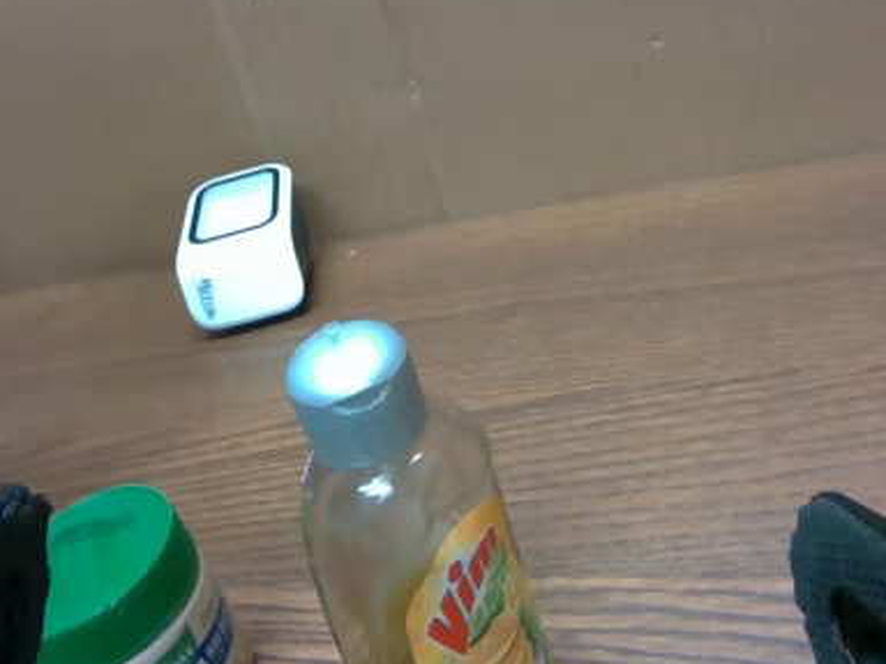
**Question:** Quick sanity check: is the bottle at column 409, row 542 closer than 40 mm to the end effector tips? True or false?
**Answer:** false

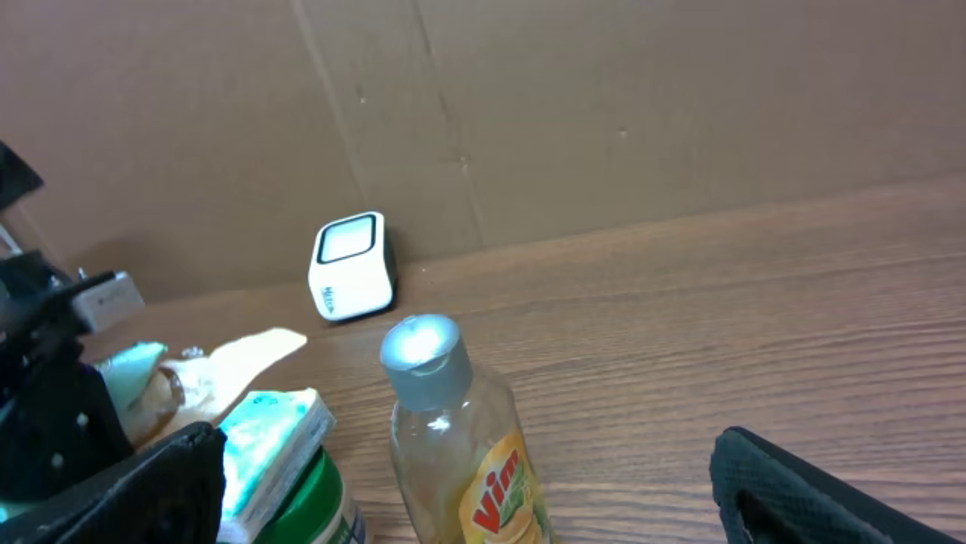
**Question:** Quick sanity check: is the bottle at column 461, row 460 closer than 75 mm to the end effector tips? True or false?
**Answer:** false

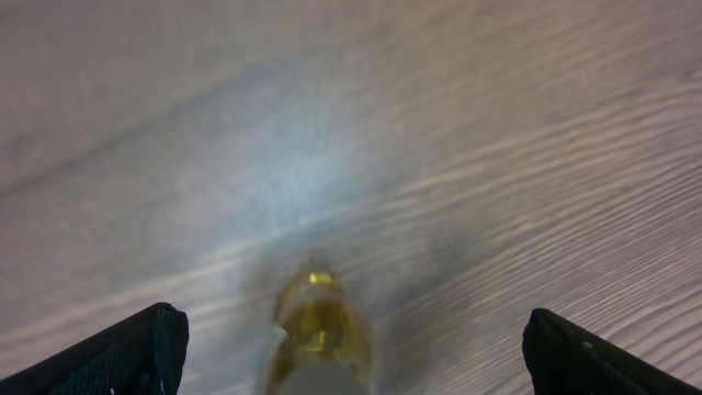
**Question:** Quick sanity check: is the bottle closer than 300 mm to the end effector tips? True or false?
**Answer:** true

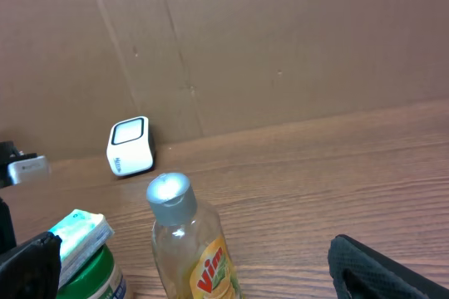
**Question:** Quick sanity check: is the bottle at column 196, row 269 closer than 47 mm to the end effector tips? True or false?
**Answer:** false

